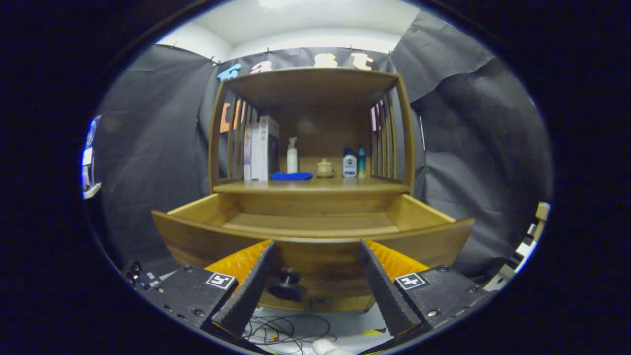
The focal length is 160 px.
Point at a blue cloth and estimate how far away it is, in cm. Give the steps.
Position in the image: (303, 175)
Opposite edges: (271, 175), (312, 176)
Span in the image = sqrt((312 - 271)^2 + (176 - 175)^2) = 41 px
Real span: about 15.1 cm
Distance = focal length * real span / span in the image = 160 * 15.1 / 41 = 58.9 cm
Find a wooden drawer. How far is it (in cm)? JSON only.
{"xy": [316, 225], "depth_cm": 42.2}
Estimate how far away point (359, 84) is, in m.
0.42
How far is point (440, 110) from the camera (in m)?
0.67
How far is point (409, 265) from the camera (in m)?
0.08
